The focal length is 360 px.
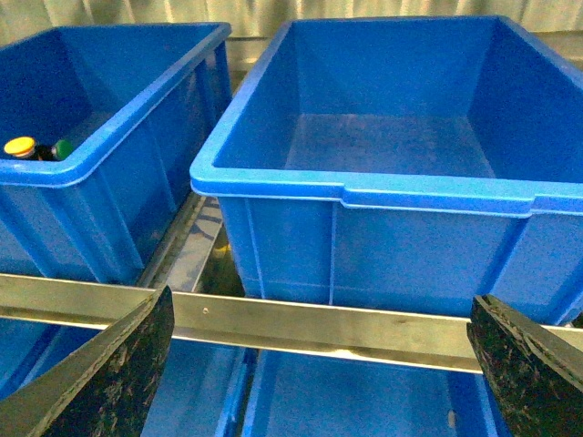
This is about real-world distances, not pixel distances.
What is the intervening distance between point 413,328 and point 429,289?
3.7 cm

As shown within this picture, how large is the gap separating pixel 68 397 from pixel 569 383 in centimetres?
9.1

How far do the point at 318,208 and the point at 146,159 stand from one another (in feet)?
0.762

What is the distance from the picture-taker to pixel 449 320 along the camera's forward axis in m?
0.304

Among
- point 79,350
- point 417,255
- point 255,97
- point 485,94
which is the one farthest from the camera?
point 485,94

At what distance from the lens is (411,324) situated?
0.317m

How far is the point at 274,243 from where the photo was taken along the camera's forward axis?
309mm

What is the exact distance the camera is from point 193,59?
19.04 inches

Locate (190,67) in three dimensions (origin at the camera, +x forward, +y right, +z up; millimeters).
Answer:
(483, -136, 208)

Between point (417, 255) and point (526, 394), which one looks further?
point (417, 255)

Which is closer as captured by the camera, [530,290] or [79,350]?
[79,350]

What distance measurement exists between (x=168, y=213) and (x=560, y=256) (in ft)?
1.374

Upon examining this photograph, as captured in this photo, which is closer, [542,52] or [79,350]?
[79,350]

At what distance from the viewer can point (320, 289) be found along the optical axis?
0.349 m

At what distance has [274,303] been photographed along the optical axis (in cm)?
33.1

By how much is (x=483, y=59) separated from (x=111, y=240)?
634 millimetres

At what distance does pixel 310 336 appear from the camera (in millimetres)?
350

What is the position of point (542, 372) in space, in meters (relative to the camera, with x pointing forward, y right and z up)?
(0.075, 0.052, -0.031)

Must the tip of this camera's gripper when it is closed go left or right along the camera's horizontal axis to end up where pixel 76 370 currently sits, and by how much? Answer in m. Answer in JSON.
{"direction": "left", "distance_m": 0.048}

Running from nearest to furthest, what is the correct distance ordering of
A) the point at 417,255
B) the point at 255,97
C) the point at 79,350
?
the point at 79,350, the point at 417,255, the point at 255,97

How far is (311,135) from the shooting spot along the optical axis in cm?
65.6

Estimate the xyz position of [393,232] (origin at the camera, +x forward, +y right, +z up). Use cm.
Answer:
(27.5, 7.7, -0.7)

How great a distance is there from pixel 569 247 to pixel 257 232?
0.774 feet

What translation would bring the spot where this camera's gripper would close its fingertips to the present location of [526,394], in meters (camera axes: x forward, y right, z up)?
(-0.021, 0.044, -0.015)

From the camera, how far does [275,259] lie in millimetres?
326

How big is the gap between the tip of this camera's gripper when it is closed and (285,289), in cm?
26.0

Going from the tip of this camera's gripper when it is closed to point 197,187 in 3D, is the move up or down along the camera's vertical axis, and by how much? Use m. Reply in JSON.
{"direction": "up", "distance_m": 0.049}
